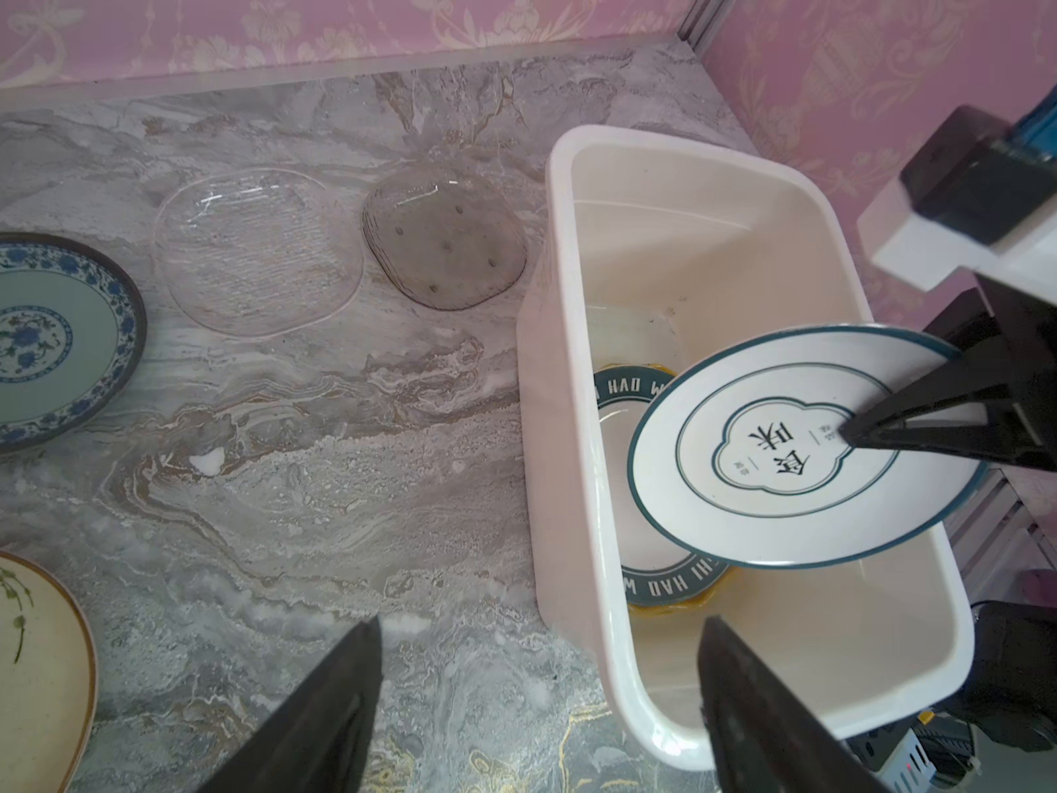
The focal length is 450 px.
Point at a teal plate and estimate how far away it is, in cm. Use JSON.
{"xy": [28, 312], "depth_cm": 31.3}
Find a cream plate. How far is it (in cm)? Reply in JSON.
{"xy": [750, 483], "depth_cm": 26.4}
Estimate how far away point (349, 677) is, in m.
0.08
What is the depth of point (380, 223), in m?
0.42
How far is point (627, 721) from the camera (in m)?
0.18
